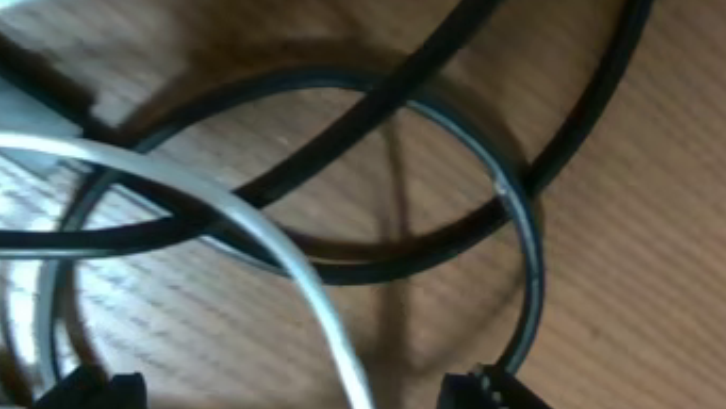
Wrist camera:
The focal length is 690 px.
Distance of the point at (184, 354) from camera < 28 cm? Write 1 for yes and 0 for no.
1
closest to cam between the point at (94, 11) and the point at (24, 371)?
The point at (94, 11).
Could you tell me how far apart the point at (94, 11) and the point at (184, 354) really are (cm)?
7.5 cm.
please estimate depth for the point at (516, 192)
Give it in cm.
14.8 cm.
